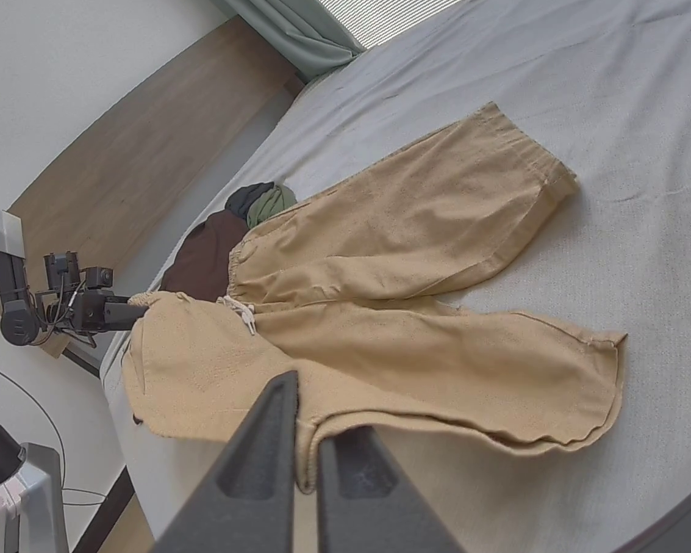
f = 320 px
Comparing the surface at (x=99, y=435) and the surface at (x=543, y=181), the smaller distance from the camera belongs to the surface at (x=543, y=181).
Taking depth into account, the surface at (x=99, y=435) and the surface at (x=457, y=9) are 184.8 centimeters apart.
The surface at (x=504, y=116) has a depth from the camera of 33.8 centimeters.
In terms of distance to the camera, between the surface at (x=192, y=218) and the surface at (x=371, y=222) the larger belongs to the surface at (x=192, y=218).
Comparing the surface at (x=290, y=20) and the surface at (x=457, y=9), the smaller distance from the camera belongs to the surface at (x=457, y=9).
